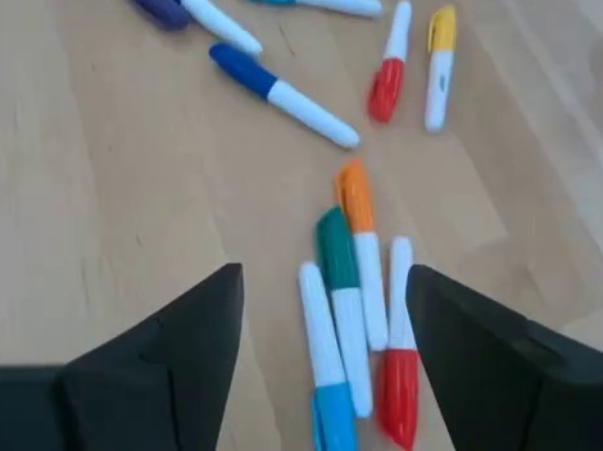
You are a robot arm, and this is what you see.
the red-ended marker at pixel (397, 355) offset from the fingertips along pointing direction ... 4.5 cm
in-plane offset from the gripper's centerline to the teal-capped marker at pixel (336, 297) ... right: 1.0 cm; down: 3.8 cm
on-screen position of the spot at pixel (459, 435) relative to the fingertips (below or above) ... below
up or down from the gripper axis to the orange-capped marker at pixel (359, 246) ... down
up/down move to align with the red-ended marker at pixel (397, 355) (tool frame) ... down: 5.7 cm
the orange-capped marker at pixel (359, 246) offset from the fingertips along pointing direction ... 7.4 cm
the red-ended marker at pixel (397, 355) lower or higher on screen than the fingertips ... lower
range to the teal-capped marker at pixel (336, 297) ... 17.6 cm
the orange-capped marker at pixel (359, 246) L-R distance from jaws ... right: 2.2 cm
